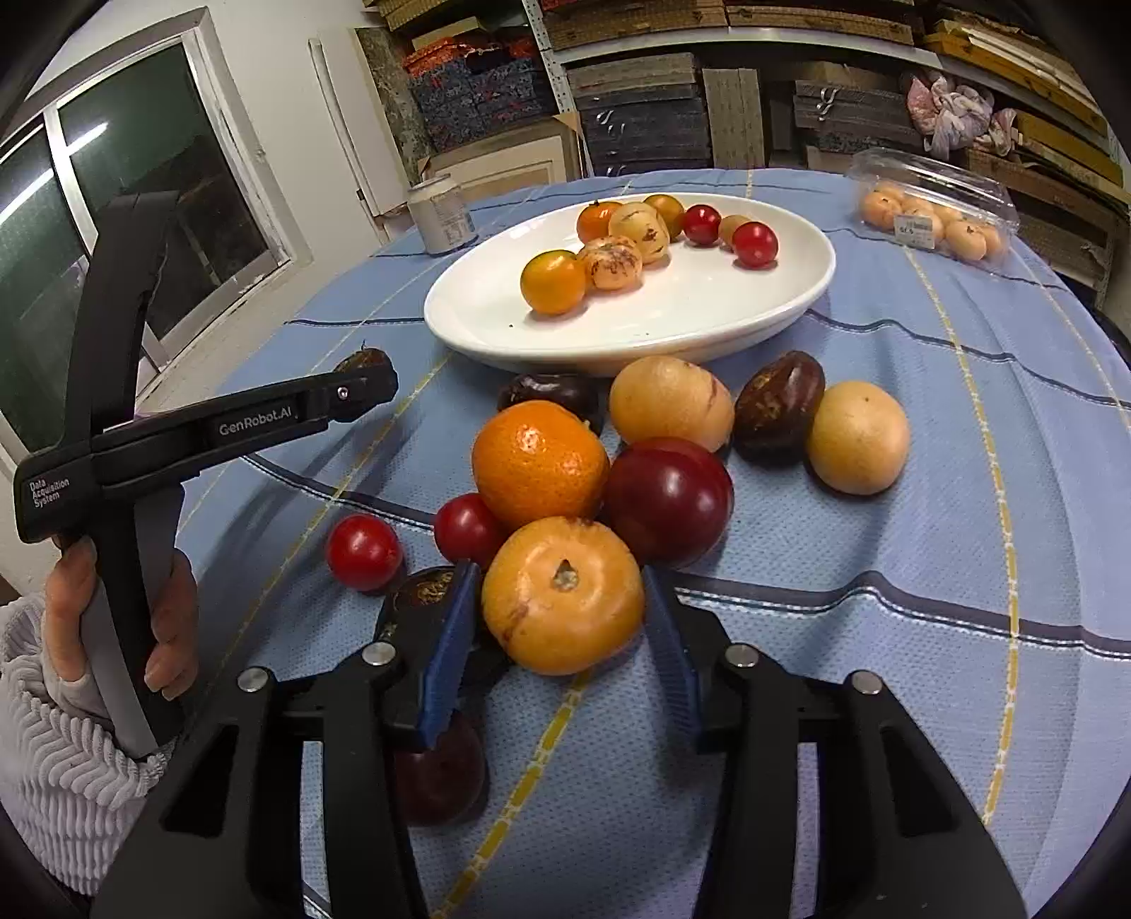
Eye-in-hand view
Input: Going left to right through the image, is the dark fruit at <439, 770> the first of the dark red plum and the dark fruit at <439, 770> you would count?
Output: Yes
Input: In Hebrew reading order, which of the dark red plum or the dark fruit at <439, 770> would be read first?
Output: The dark red plum
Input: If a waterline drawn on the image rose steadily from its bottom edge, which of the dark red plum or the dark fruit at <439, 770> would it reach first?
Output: The dark fruit
